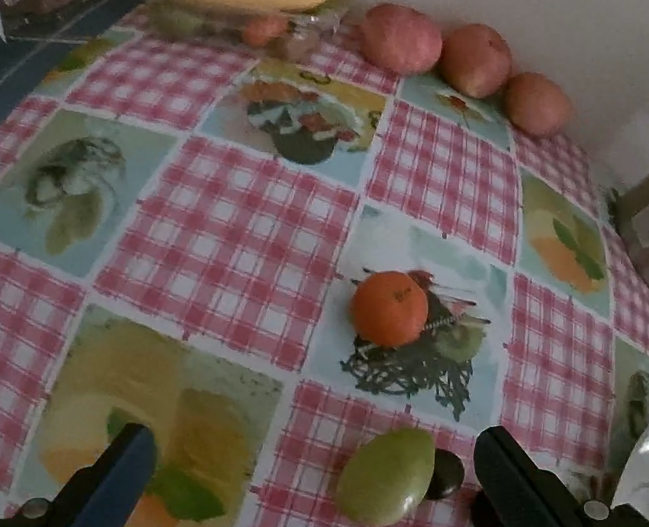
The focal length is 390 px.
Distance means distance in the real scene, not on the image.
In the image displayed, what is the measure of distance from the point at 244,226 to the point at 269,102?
113mm

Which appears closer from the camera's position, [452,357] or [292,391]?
[292,391]

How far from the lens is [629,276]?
304mm

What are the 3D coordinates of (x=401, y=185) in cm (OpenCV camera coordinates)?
(5.3, -5.5, 26.3)

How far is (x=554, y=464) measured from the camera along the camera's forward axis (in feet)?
0.644

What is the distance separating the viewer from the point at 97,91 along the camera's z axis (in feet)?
0.803

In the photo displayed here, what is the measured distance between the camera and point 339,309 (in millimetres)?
211

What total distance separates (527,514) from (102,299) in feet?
0.675

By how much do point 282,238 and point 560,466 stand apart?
238 mm

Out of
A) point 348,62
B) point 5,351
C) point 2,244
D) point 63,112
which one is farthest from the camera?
point 348,62

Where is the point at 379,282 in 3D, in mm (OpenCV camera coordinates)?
(28, 9, 191)

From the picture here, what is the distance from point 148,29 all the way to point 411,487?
1.380 feet

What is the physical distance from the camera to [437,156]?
0.286m

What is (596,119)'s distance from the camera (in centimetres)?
35.8

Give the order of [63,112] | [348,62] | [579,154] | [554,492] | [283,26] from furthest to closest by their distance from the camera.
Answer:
[579,154]
[348,62]
[283,26]
[63,112]
[554,492]

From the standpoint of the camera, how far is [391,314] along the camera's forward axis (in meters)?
0.184

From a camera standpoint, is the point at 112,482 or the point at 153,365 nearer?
the point at 112,482

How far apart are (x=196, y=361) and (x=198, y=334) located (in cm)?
1.4

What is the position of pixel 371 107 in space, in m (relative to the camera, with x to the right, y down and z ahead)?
(0.039, -0.128, 0.296)

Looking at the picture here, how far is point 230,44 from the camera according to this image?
0.303 meters

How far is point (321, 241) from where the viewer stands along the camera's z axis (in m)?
0.227

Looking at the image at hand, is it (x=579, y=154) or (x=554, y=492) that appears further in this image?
(x=579, y=154)

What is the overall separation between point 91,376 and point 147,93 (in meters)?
0.209
